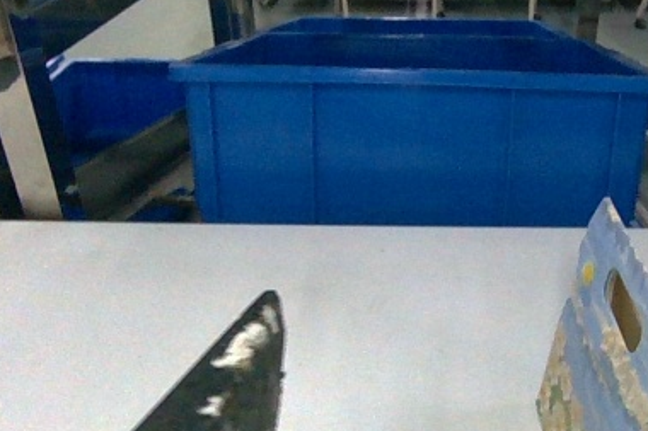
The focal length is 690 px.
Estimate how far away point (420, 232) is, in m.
0.611
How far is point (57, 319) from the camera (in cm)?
51.4
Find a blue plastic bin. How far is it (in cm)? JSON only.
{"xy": [297, 104], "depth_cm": 66.1}
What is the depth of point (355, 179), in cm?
68.7
